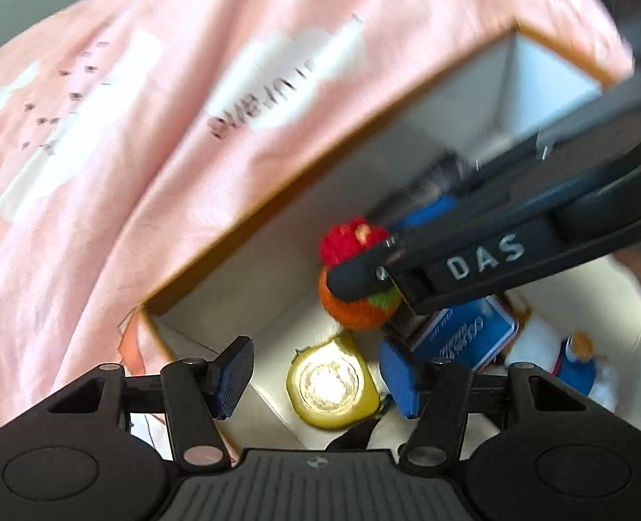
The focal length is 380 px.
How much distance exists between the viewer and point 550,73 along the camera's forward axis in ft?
0.705

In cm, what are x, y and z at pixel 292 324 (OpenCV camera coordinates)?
(-1.6, 3.7, 21.6)

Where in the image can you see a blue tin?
(465, 337)

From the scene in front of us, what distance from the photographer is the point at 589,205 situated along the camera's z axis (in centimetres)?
7.4

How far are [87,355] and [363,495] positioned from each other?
0.767 feet

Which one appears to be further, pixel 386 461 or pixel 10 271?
pixel 10 271

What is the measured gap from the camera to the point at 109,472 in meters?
0.049

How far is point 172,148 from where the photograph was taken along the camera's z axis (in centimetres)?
26.7

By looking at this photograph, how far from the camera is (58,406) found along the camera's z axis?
68 mm

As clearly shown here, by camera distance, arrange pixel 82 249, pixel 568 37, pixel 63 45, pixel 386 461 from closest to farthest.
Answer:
1. pixel 386 461
2. pixel 82 249
3. pixel 568 37
4. pixel 63 45

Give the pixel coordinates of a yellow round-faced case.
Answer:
[332,385]

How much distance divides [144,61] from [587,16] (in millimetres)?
562

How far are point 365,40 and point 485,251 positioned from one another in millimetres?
266

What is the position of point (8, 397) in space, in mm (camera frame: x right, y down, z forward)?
(-237, 105, 203)

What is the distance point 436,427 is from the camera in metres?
0.070

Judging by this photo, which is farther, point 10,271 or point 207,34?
point 207,34

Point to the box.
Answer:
(263, 230)

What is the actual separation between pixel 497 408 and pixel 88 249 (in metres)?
0.268

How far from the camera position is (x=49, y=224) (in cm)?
23.7

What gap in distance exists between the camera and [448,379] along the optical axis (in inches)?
3.64
